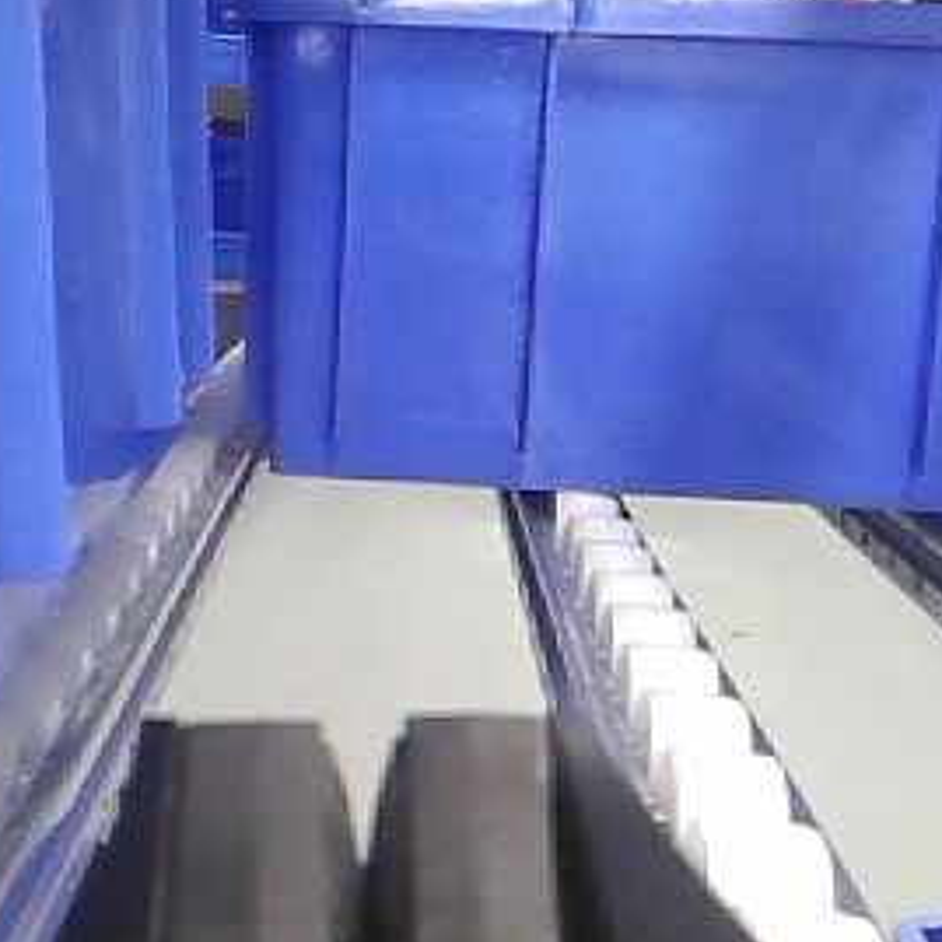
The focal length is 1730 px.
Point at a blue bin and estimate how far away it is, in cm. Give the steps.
Pixel: (716, 246)
Opposite edges: (739, 495), (764, 2)
Size in pixels = sqrt((764 - 739)^2 + (495 - 2)^2) = 494 px
Real size ≈ 17.0 cm
Distance = focal length * real size / size in pixels = 1730 * 17.0 / 494 = 59.5 cm
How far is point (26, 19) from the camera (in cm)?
31.4
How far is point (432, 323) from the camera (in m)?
0.607
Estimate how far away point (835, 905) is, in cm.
33.4
